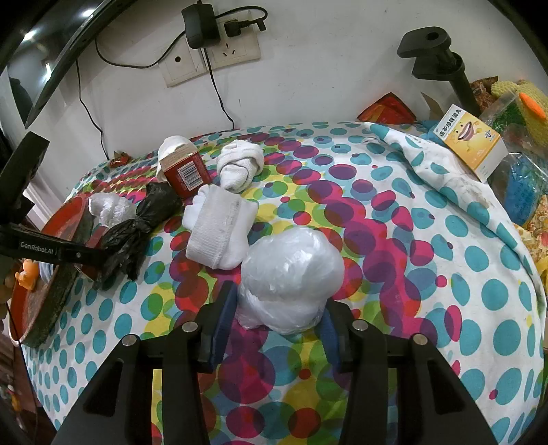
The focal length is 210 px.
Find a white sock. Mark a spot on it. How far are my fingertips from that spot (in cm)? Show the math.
Where the fingertips would meet: at (275, 290), depth ~ 12.9 cm
White sock: at (219, 218), depth ~ 13.3 cm
Ahead = object depth - fingertip depth = 13.3 - 12.9 = 0.4 cm
Right of the fingertips ~ -3.6 cm
Down from the fingertips ~ -4.5 cm
Straight-line distance = sqrt(ahead**2 + right**2 + down**2) = sqrt(0.4**2 + (-3.6)**2 + (-4.5)**2) = 5.8 cm
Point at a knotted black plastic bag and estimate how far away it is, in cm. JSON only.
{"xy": [124, 241], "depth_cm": 16.7}
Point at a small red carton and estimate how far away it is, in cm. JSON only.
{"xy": [183, 167], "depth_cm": 20.1}
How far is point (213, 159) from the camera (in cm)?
26.9
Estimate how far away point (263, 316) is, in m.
0.10
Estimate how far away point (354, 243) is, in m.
0.14
